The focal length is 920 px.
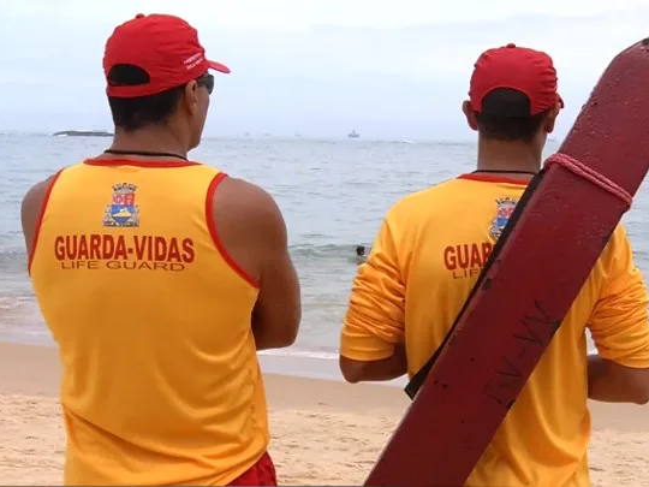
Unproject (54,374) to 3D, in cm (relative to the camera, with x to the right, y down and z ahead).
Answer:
(-295, 143, 1011)

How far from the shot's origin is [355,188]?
149ft

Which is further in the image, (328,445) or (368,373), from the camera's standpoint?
(328,445)

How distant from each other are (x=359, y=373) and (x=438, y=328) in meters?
0.26

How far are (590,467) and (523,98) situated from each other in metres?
5.22

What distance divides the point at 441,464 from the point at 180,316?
704 millimetres

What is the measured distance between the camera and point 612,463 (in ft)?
22.8

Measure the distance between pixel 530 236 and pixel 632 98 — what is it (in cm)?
39

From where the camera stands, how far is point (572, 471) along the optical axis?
7.55 feet

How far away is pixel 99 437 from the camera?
2.22 meters

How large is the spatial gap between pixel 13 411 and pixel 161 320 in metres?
6.41

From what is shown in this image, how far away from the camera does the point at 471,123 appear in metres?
2.46

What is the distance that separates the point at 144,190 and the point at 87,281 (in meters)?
0.25

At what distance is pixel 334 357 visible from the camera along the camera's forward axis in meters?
11.5

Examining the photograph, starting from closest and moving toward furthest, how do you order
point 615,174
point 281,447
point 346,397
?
point 615,174 → point 281,447 → point 346,397

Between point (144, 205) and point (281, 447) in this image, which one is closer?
point (144, 205)

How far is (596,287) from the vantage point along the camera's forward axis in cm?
222

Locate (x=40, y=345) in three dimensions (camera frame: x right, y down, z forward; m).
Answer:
(-3.56, 1.28, 11.59)

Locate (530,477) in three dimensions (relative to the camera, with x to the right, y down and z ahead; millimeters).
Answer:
(506, 576, 2255)

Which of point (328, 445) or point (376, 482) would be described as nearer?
point (376, 482)

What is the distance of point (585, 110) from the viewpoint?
2.08 meters

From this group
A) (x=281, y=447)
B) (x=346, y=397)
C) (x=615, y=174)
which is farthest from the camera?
(x=346, y=397)

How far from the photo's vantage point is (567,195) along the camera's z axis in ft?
6.70
